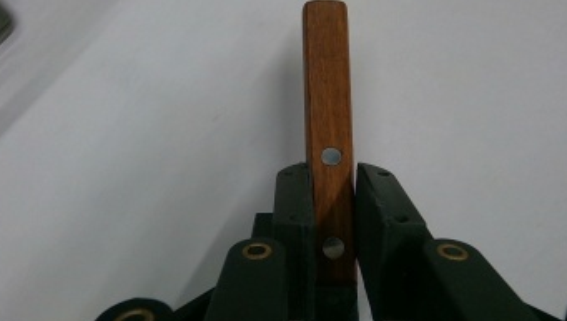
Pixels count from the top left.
1. What's the depth of the spot at pixel (413, 293) in this frame in cm?
7.1 cm
2. I'd like to know the distance between the spot at pixel (504, 62) and the spot at pixel (285, 278). Give it in cm.
15.1 cm
3. Guess how far the spot at pixel (133, 82) is from the lens. Give it in cm.
15.0 cm
4. I want to know how far the spot at pixel (511, 80) is from the camera. Give it in cm.
15.2 cm
5. How much farther from the viewer is the spot at pixel (504, 62) than the spot at pixel (426, 246) in cm?
8.8 cm
